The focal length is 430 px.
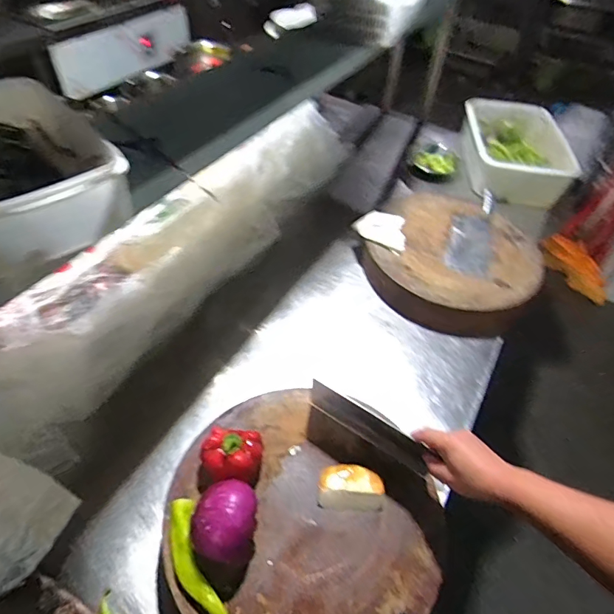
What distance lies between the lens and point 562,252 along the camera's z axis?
203.4 centimetres

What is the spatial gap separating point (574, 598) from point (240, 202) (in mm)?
1052

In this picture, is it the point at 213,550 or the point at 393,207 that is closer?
the point at 213,550

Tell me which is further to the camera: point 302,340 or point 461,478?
point 302,340

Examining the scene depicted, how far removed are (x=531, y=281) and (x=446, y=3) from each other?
1.011m

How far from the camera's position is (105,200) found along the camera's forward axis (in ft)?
1.469

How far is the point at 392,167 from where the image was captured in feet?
4.609

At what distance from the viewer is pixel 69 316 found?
0.869m

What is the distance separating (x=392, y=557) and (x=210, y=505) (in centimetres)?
27.4

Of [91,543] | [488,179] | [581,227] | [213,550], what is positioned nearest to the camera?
[213,550]

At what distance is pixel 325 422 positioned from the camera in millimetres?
747

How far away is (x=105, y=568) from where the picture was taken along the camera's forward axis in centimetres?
63.9

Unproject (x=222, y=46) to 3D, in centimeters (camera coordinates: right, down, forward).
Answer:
(-32.3, -99.5, 165.2)

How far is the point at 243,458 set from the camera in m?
0.632

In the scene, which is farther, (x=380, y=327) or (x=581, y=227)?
(x=581, y=227)

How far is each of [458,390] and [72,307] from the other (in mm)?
813

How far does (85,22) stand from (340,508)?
271.8 centimetres

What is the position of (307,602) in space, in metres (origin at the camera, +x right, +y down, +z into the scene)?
(0.000, 0.395, 0.577)

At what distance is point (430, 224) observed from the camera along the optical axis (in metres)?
1.130

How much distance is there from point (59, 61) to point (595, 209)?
2.722m

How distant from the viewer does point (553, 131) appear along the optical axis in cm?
129.0

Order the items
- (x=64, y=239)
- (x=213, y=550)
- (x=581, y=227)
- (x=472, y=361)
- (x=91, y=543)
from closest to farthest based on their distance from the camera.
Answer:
(x=64, y=239)
(x=213, y=550)
(x=91, y=543)
(x=472, y=361)
(x=581, y=227)

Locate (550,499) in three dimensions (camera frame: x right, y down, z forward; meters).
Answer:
(0.275, 0.218, 0.487)
